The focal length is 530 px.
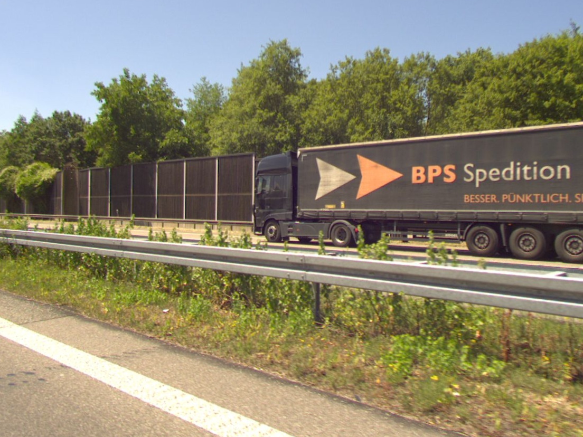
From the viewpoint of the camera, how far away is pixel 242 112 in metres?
38.7

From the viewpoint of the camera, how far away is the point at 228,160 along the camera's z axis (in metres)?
38.1

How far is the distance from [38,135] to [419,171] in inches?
2295

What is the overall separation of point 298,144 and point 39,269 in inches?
1039

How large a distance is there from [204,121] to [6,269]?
1693 inches

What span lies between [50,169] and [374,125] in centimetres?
4817

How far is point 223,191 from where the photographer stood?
127ft

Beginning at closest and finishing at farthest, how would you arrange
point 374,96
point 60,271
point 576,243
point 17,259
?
point 60,271
point 17,259
point 576,243
point 374,96

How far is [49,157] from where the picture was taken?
6254cm

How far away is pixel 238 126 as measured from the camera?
127ft

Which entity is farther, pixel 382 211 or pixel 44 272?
pixel 382 211

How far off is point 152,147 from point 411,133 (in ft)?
78.9

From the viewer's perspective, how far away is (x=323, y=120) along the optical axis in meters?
32.6

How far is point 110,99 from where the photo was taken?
46.3m

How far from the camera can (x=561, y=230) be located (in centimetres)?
1571

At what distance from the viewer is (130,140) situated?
45.8 meters

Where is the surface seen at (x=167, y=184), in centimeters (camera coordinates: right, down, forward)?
(-1029, -276, 4343)

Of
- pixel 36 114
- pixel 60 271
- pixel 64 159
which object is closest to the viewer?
pixel 60 271

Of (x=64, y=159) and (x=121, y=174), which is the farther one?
(x=64, y=159)

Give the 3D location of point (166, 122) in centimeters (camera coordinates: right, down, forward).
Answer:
(-1116, -832, 4643)

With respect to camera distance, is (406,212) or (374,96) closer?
(406,212)

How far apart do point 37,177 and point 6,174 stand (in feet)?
31.1

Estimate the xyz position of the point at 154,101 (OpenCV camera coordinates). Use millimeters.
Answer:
(-12935, -10769, 49150)
